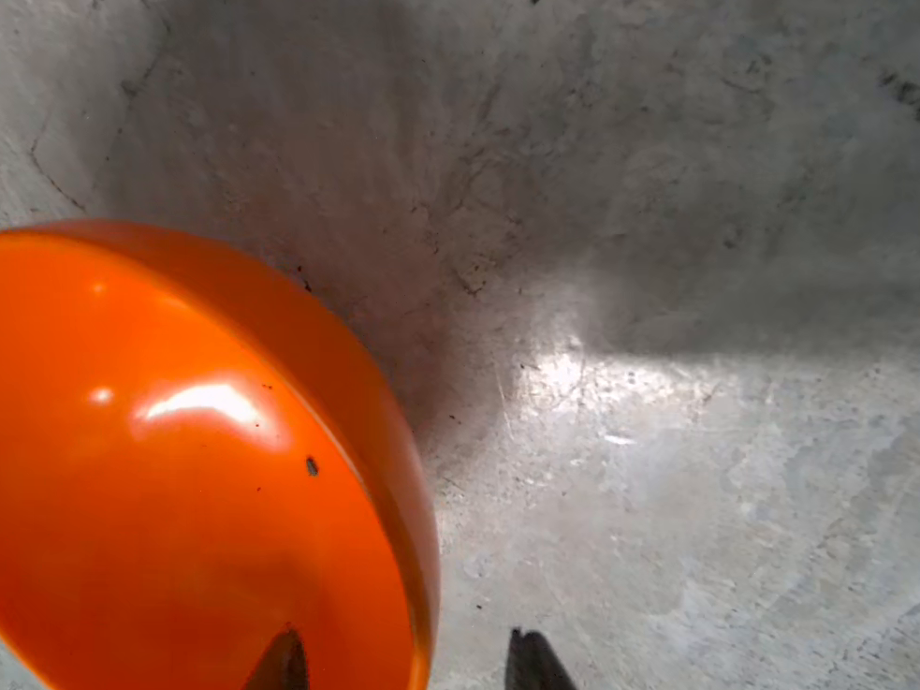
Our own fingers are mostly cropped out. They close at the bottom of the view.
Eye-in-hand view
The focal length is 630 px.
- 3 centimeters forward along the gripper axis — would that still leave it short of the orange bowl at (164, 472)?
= yes
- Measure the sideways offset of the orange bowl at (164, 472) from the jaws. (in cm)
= 5.9 to the left
